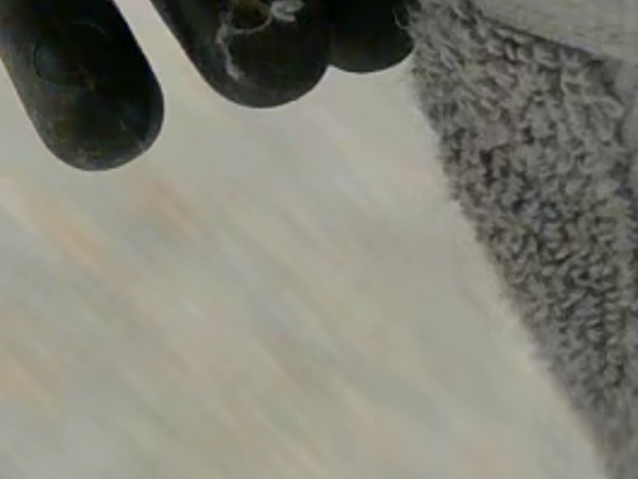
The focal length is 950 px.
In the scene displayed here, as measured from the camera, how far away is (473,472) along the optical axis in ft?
2.081

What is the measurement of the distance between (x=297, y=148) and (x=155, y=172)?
0.097 meters

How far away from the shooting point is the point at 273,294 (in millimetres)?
639

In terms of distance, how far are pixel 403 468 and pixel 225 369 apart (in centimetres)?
13.3

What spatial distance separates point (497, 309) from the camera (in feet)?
2.118

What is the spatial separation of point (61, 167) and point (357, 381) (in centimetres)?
24.3

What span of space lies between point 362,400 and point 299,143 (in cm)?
17.7

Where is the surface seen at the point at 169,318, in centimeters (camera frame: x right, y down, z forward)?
(-9.7, 5.1, 63.5)

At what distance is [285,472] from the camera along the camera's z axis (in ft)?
2.066

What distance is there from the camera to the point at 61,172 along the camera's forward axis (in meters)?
0.639

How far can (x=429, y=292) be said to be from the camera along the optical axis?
2.111ft

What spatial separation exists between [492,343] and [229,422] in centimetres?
18.1

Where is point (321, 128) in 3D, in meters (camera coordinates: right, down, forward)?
(0.002, -0.077, 0.650)

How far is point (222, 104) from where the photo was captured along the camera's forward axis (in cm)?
64.8

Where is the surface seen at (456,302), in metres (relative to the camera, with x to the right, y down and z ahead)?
(0.094, 0.041, 0.643)

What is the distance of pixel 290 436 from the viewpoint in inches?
24.88

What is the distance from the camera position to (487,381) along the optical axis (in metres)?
0.640
